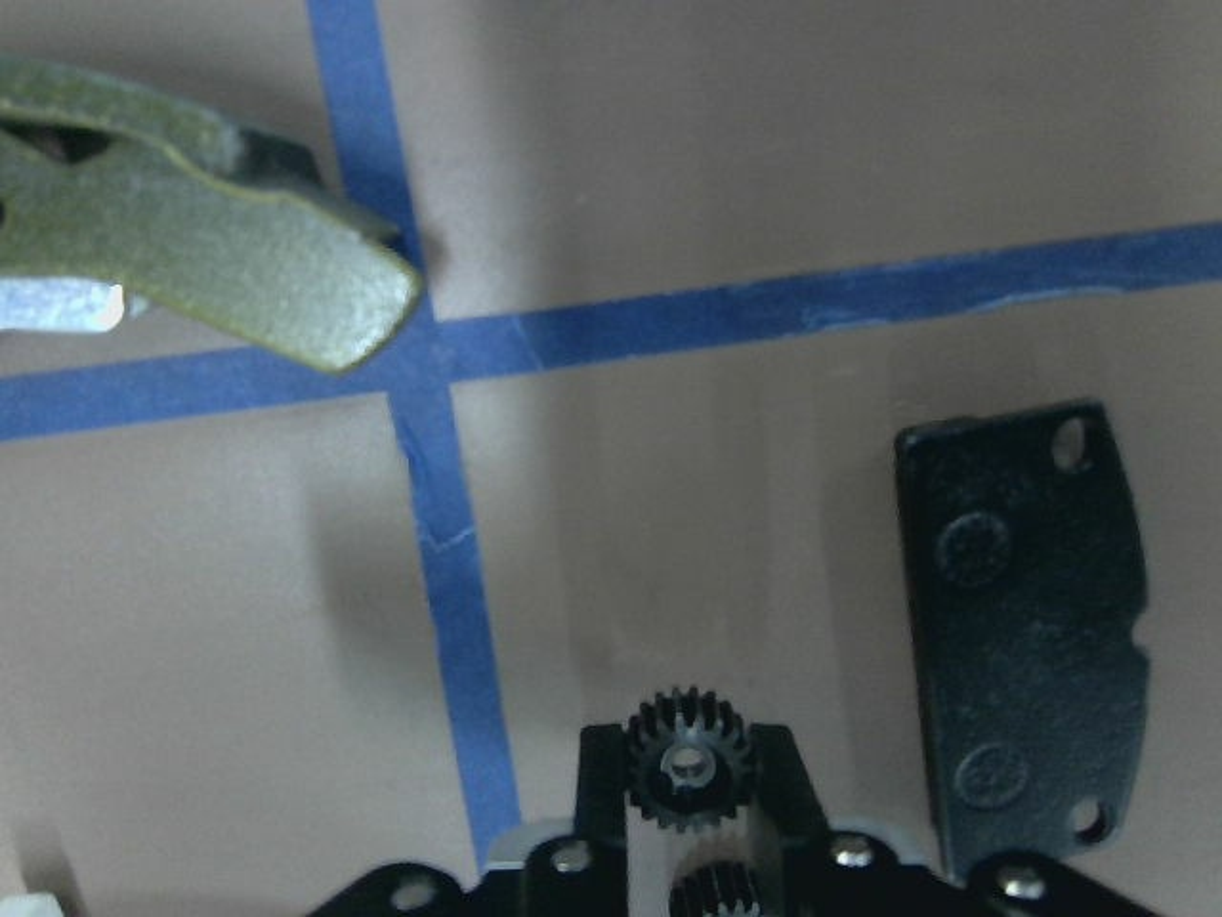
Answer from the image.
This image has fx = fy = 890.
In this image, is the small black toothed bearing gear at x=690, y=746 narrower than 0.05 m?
yes
